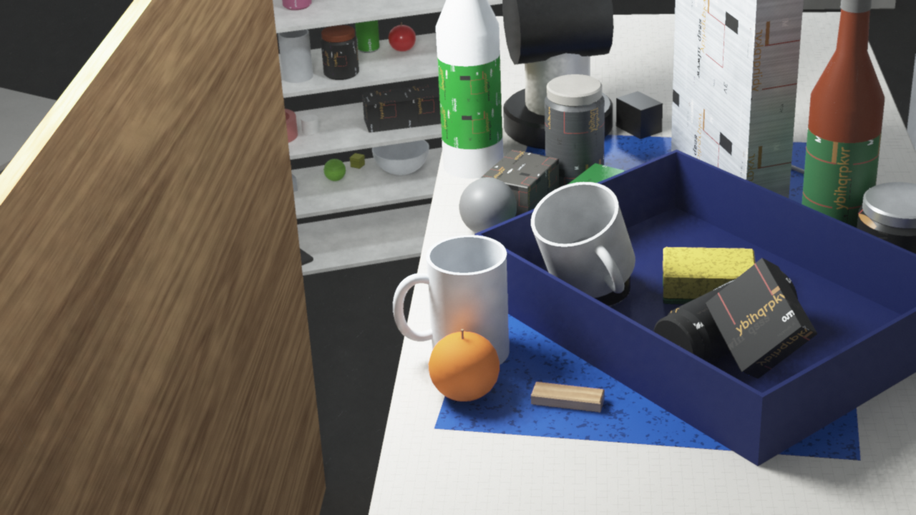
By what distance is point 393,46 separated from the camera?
3505 millimetres

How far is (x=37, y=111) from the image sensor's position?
2670mm

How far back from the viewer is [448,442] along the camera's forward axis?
1391 mm

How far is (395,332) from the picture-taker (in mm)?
3331

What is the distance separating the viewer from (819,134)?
1575 mm

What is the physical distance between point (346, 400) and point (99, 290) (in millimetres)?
1592

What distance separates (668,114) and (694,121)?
0.205m

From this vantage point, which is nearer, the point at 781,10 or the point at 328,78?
the point at 781,10

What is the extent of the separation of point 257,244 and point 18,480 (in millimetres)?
971

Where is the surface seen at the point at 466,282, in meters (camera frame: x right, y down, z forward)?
(0.008, 0.024, 1.437)

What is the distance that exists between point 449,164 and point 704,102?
0.324 meters

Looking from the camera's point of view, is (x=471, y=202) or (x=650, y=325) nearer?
(x=650, y=325)

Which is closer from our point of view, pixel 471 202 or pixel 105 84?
pixel 105 84

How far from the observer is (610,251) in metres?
1.503

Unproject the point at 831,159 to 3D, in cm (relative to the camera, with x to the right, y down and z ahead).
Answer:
(39.2, -10.2, 157.6)

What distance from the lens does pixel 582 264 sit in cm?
150.2

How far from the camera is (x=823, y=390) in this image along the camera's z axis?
53.60 inches
